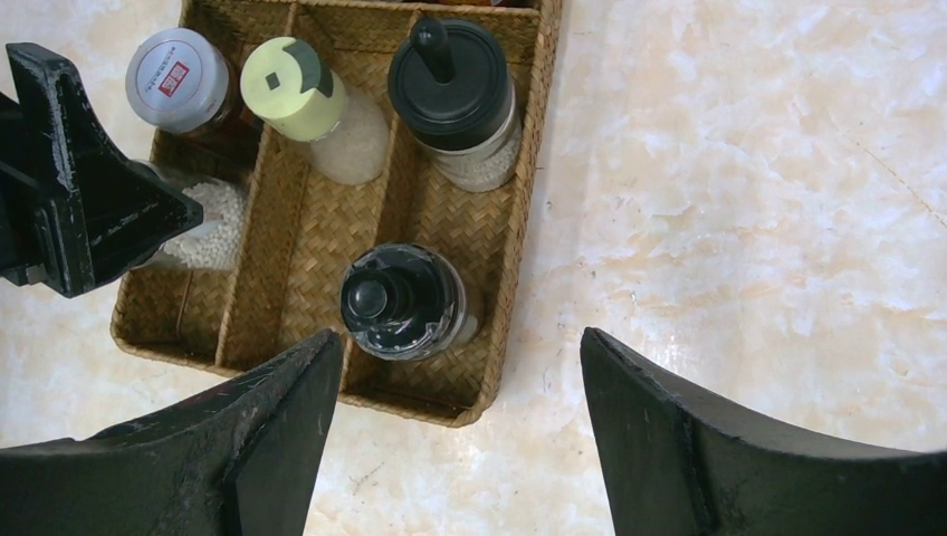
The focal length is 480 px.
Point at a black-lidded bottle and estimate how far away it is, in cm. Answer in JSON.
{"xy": [401, 300], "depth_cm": 20.9}
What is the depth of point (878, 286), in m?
0.300
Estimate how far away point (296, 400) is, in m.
0.108
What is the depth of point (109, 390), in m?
0.380
